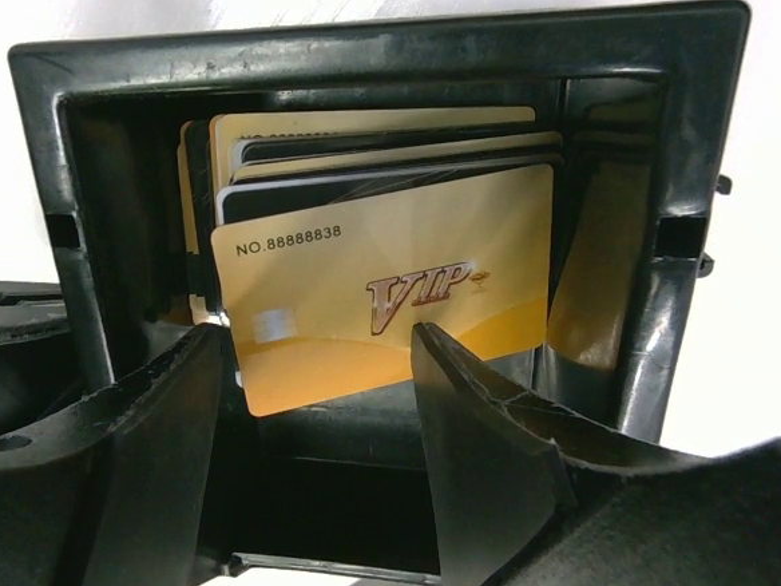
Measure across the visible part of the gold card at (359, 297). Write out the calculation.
True size ≈ 8.2 cm
Opposite edges: (230, 323), (549, 260)
Size in the image = √((549 - 230)² + (323 - 260)²) = 325 px
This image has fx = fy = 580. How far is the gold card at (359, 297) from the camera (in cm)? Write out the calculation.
Distance from the camera = focal length · true size / size in the image = 580 · 8.2 / 325 = 14.6 cm
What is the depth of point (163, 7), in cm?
16.8
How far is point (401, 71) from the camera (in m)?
0.096
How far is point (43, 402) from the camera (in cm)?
13.7
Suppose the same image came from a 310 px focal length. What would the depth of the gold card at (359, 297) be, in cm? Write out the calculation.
Distance from the camera = focal length · true size / size in the image = 310 · 8.2 / 325 = 7.8 cm
